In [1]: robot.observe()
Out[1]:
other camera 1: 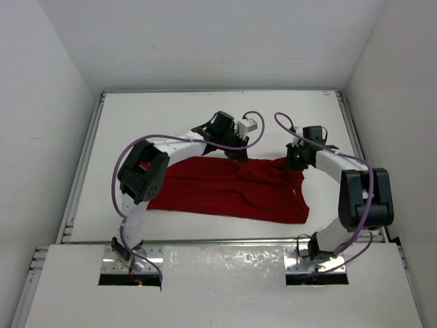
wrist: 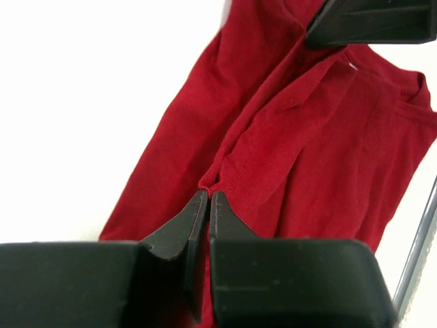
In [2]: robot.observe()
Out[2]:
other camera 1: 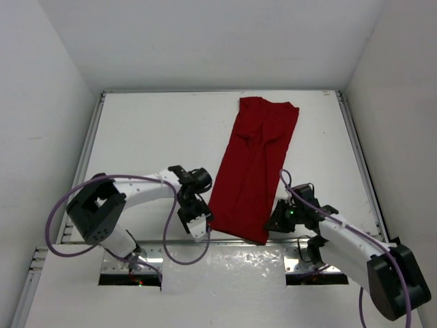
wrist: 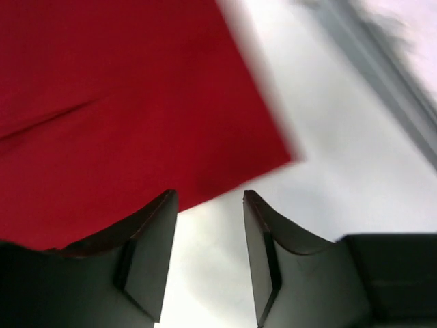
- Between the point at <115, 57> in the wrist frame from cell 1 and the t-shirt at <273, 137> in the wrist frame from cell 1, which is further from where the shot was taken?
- the t-shirt at <273, 137> in the wrist frame from cell 1
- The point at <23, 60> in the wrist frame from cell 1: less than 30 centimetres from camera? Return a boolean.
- true
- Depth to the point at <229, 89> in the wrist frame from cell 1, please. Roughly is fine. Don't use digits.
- twenty-one centimetres
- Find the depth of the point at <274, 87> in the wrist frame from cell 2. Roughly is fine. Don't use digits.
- nineteen centimetres
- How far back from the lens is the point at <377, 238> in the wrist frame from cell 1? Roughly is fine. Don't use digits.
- twenty-seven centimetres
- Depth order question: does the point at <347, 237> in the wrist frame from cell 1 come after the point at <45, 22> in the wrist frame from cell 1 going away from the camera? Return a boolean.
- true
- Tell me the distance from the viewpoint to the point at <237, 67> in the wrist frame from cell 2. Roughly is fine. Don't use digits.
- eighteen centimetres
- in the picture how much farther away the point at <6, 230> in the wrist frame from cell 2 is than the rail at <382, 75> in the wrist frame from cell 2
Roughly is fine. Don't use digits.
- four centimetres
